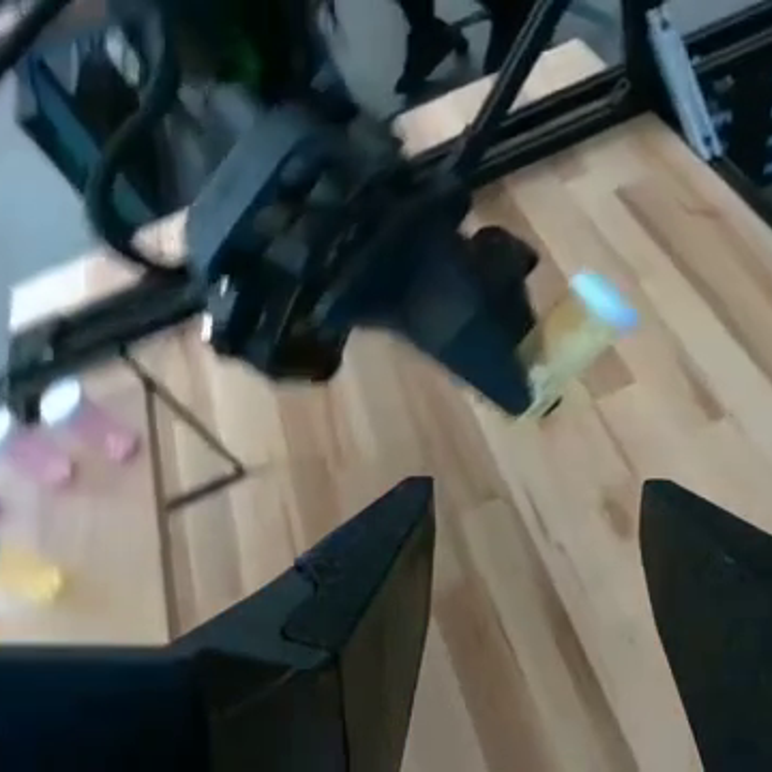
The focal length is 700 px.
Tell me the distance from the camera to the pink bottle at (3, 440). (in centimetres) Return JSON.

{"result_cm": 41.6}

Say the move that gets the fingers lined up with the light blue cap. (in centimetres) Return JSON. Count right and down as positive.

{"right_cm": 3.0, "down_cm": -0.2}

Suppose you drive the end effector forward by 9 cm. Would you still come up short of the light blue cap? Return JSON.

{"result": true}

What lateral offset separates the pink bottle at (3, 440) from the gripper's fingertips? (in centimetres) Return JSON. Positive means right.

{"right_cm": -30.3}

